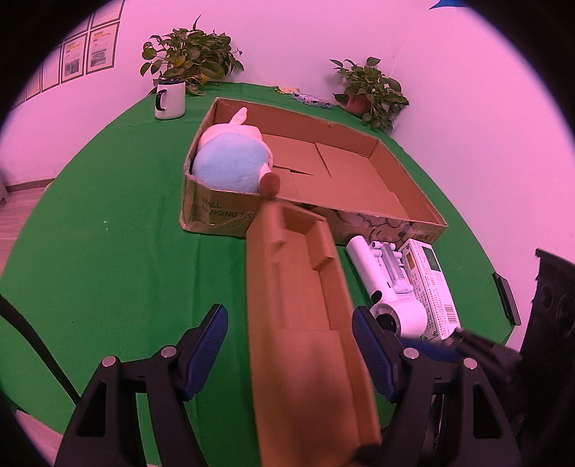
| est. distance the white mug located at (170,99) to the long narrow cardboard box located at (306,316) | 0.585 meters |
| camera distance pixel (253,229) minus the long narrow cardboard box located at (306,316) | 0.037 meters |
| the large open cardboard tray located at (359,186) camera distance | 0.441 meters |
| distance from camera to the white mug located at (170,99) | 0.409 meters |
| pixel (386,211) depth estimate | 0.414 meters |
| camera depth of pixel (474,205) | 0.583 meters |
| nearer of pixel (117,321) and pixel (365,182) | Pixel (117,321) |
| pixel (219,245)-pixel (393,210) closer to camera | Pixel (219,245) |
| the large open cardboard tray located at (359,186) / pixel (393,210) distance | 0.087 meters |
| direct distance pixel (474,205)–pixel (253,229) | 0.803 meters |
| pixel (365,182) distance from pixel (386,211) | 0.096 meters |
